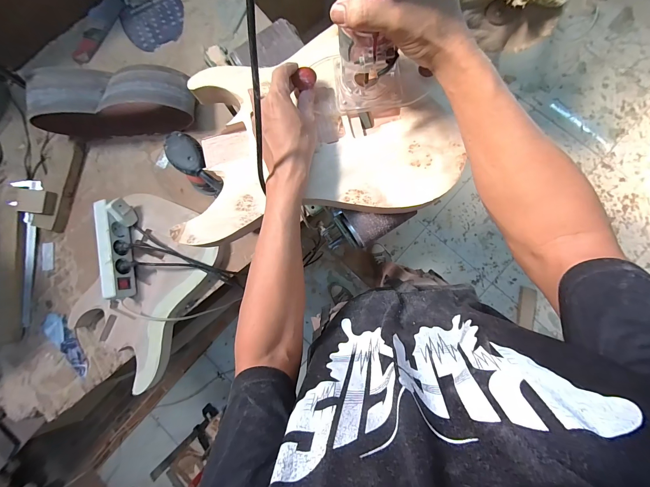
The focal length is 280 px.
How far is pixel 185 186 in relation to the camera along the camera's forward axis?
2.490ft

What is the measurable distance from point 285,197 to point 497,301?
1.308 metres

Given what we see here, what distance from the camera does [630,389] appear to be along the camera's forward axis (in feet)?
0.567

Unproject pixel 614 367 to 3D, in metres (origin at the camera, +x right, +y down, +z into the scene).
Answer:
(0.199, 0.085, 0.194)

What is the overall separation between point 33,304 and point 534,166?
1.092 meters

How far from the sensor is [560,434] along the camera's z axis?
162mm

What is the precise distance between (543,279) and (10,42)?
1.316m

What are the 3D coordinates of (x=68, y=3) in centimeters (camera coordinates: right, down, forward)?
(-72.8, -68.2, 80.5)

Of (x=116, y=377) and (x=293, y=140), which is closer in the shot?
(x=293, y=140)

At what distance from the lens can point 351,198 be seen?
396 mm

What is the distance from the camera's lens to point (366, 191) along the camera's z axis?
39.3 cm

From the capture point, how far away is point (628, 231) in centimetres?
130.4

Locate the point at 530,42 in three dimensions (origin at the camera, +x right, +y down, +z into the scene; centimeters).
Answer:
(52.2, -51.2, 72.2)

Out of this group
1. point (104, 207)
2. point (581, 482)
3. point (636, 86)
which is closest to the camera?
point (581, 482)

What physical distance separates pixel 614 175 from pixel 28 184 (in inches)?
86.95

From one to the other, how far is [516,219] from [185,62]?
2.925ft

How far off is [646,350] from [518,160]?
17.9 centimetres

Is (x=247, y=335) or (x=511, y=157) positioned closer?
(x=511, y=157)

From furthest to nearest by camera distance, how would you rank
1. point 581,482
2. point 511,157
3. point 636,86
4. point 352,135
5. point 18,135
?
point 636,86
point 18,135
point 352,135
point 511,157
point 581,482

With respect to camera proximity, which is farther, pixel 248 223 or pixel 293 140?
pixel 248 223

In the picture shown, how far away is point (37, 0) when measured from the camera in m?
0.764

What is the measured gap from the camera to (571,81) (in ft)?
4.410

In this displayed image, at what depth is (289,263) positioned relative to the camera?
343 millimetres
